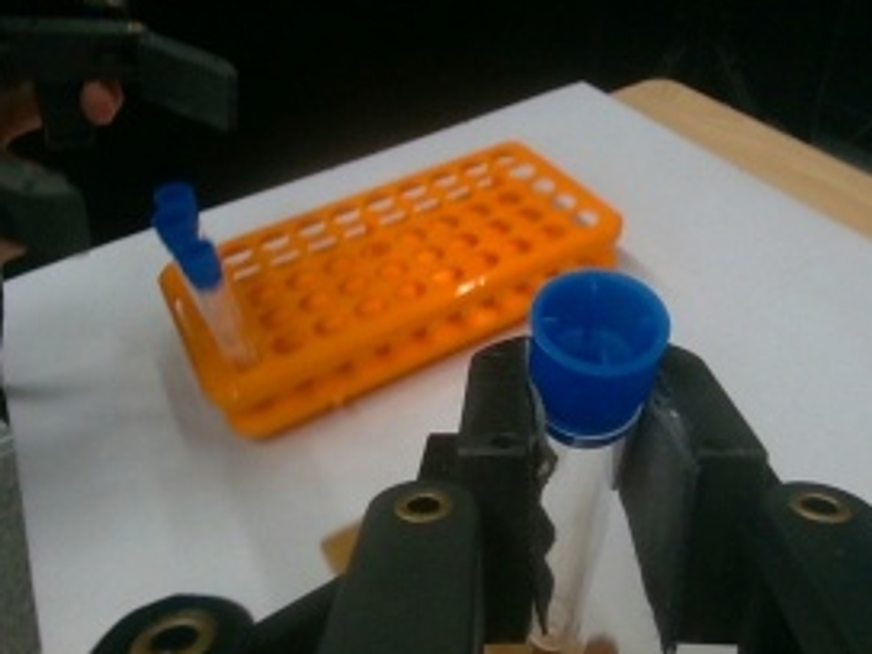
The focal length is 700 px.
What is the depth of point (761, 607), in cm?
7.1
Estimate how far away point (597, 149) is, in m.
0.556
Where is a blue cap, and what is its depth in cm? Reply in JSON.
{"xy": [601, 315], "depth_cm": 8.1}
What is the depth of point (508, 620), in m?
0.081
